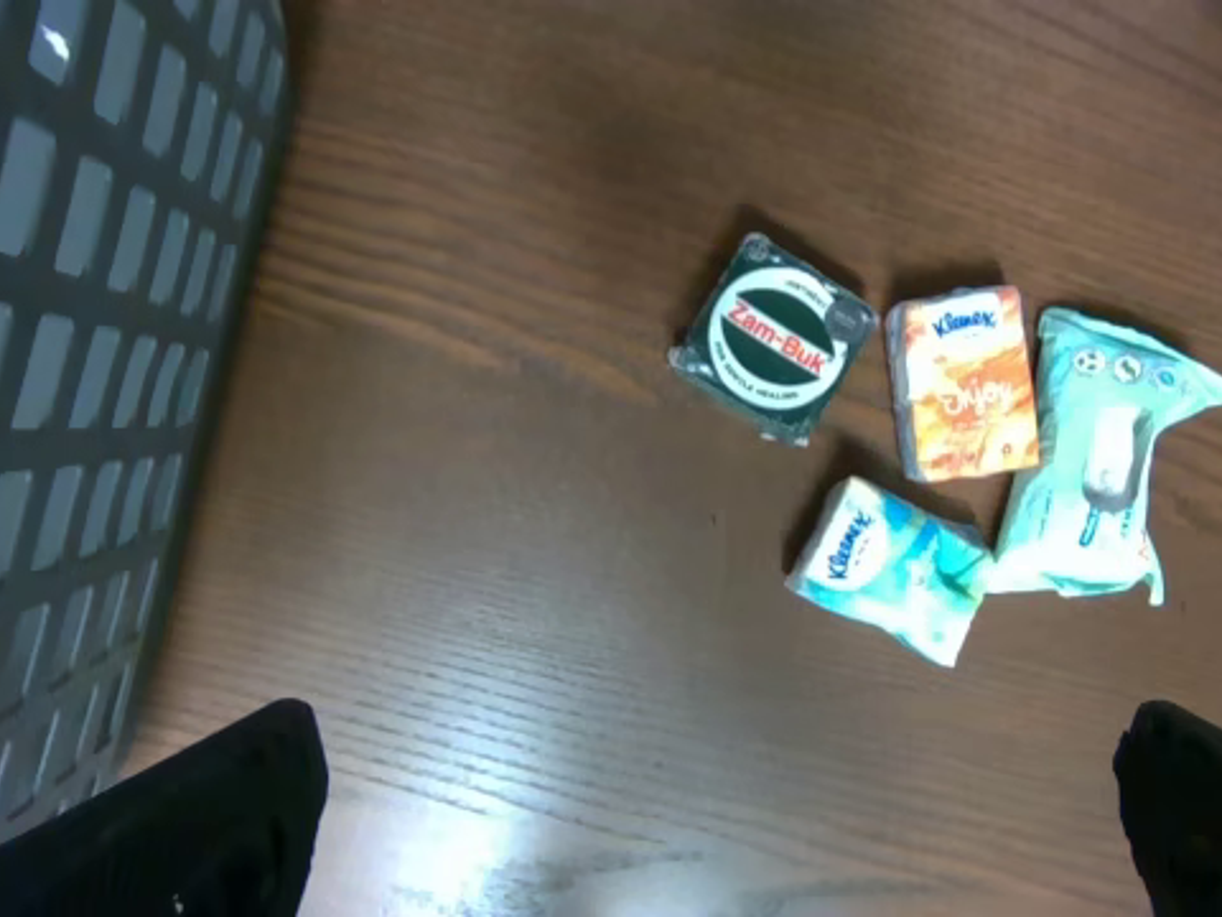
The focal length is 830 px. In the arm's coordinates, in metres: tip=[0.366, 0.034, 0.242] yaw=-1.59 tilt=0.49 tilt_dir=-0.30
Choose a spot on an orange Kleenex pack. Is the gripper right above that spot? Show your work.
Orange Kleenex pack: at (958, 355)
Spot straight below the gripper: (618, 551)
Error right in the image ≈ 0.131 m
Error up in the image ≈ 0.081 m
Image right, in the arm's axes = (cos(yaw), sin(yaw)) = (cos(-1.59), sin(-1.59)) = (-0.019, -1.000)
Image up, in the arm's axes = (-sin(yaw), cos(yaw)) = (1.000, -0.019)
Move = error right × image right + error up × image up = 0.131 × (-0.019, -1.000) + 0.081 × (1.000, -0.019) = (0.079, -0.133) m
Goal = tip + move = (0.366, 0.034) + (0.079, -0.133) = (0.445, -0.099) m
Length of the move = √(0.079² + (-0.133)²) = 0.155 m
Lined up (within 0.02 m)? 0.155 ≥ 0.02, so no
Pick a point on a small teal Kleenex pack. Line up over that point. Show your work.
Small teal Kleenex pack: at (892, 564)
Spot straight below the gripper: (618, 551)
Error right in the image ≈ 0.105 m
Error up in the image ≈ -0.002 m
Image right, in the arm's axes = (cos(yaw), sin(yaw)) = (cos(-1.59), sin(-1.59)) = (-0.019, -1.000)
Image up, in the arm's axes = (-sin(yaw), cos(yaw)) = (1.000, -0.019)
Move = error right × image right + error up × image up = 0.105 × (-0.019, -1.000) + (-0.002) × (1.000, -0.019) = (-0.004, -0.105) m
Goal = tip + move = (0.366, 0.034) + (-0.004, -0.105) = (0.362, -0.071) m
Length of the move = √((-0.004)² + (-0.105)²) = 0.105 m
Lined up before the move (within 0.02 m)? 0.105 ≥ 0.02, so no
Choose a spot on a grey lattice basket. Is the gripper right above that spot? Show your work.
Grey lattice basket: at (87, 110)
Spot straight below the gripper: (618, 551)
Error right in the image ≈ -0.122 m
Error up in the image ≈ 0.109 m
Image right, in the arm's axes = (cos(yaw), sin(yaw)) = (cos(-1.59), sin(-1.59)) = (-0.019, -1.000)
Image up, in the arm's axes = (-sin(yaw), cos(yaw)) = (1.000, -0.019)
Move = error right × image right + error up × image up = -0.122 × (-0.019, -1.000) + 0.109 × (1.000, -0.019) = (0.111, 0.120) m
Goal = tip + move = (0.366, 0.034) + (0.111, 0.120) = (0.477, 0.154) m
Length of the move = √(0.111² + 0.120²) = 0.163 m
Lined up (within 0.02 m)? 0.163 ≥ 0.02, so no
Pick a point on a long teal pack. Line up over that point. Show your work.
Long teal pack: at (1123, 385)
Spot straight below the gripper: (618, 551)
Error right in the image ≈ 0.202 m
Error up in the image ≈ 0.071 m
Image right, in the arm's axes = (cos(yaw), sin(yaw)) = (cos(-1.59), sin(-1.59)) = (-0.019, -1.000)
Image up, in the arm's axes = (-sin(yaw), cos(yaw)) = (1.000, -0.019)
Move = error right × image right + error up × image up = 0.202 × (-0.019, -1.000) + 0.071 × (1.000, -0.019) = (0.067, -0.203) m
Goal = tip + move = (0.366, 0.034) + (0.067, -0.203) = (0.433, -0.169) m
Length of the move = √(0.067² + (-0.203)²) = 0.214 m
Lined up before the move (within 0.02 m)? 0.214 ≥ 0.02, so no
